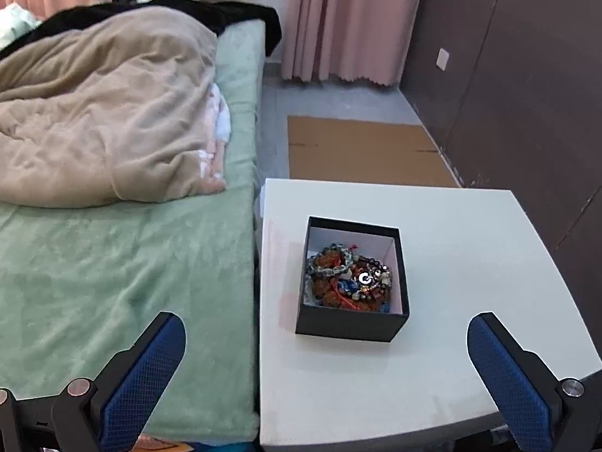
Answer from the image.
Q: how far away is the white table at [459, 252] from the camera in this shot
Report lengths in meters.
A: About 0.446 m.
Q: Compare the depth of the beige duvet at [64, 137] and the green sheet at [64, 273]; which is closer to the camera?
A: The green sheet is closer to the camera.
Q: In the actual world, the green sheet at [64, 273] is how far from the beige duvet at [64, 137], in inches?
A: Best guess: 8.9 in.
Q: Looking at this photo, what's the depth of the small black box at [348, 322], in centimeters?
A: Depth: 31.1 cm.
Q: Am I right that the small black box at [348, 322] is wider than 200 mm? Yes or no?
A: no
